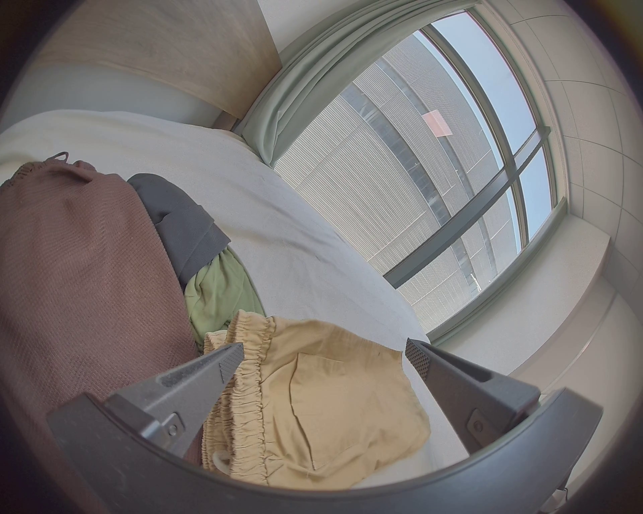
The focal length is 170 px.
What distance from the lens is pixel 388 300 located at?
2.910ft

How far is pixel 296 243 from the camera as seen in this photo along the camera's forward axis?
0.469 metres

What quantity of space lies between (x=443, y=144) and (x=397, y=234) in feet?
2.568

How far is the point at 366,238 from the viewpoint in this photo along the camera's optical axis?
130.1 cm

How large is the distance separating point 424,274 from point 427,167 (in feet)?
2.967

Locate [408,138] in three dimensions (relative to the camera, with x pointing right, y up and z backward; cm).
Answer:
(58.8, 80.3, -95.4)

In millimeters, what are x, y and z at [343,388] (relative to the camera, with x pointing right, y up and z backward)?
(33, -195, -219)

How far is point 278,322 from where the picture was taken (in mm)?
138

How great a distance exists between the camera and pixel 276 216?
1.605ft

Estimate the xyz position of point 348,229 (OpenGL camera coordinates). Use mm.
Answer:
(195, 203, -1252)

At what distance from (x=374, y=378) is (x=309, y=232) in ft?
1.623

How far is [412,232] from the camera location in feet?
4.292

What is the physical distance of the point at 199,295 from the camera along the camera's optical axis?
0.144 metres

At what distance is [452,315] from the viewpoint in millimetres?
1544

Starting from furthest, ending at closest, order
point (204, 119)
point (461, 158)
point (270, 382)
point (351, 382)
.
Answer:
point (461, 158)
point (204, 119)
point (351, 382)
point (270, 382)

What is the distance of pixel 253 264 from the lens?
282mm

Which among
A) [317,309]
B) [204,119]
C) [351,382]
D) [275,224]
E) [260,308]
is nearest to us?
[260,308]

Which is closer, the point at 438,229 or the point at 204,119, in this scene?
the point at 204,119

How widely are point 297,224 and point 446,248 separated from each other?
1310 mm

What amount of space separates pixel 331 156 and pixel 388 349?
1063mm

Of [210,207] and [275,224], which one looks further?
[275,224]

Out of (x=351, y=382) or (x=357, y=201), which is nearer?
(x=351, y=382)

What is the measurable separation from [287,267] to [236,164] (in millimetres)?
435
